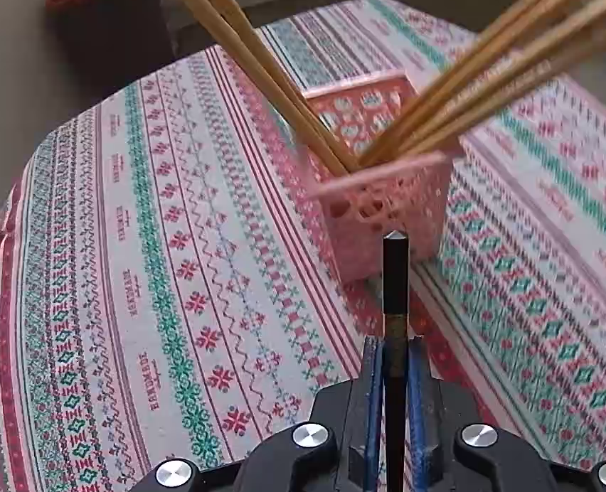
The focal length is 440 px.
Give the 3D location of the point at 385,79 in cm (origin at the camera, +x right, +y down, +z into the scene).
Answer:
(4.4, -9.4, 23.3)

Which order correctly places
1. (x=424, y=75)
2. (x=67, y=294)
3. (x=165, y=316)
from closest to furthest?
1. (x=165, y=316)
2. (x=67, y=294)
3. (x=424, y=75)

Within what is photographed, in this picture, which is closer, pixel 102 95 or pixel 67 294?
pixel 67 294

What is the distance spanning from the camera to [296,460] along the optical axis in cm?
7.2

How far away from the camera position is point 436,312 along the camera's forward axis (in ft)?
0.836

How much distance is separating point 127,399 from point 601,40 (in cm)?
31.0

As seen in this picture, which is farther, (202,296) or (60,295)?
(60,295)

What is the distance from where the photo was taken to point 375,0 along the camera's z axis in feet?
1.568

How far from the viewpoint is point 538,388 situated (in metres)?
0.214

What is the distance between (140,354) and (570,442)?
0.889 ft

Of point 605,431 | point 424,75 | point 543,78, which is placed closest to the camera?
point 543,78

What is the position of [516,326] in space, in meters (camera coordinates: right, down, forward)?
(0.126, 0.049, 0.237)

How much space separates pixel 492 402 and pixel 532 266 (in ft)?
0.315

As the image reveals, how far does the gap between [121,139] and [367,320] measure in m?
0.308

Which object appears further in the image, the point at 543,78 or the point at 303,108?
the point at 303,108

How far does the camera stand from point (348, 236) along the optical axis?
0.761 feet

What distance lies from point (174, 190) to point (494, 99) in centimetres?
26.8

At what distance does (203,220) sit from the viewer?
1.080 feet

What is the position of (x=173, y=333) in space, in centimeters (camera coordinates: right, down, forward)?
(-8.7, 5.7, 28.0)

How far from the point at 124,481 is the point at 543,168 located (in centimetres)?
37.2

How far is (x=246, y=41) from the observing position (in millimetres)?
185

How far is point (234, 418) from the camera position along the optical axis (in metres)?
0.241

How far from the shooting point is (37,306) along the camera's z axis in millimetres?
316
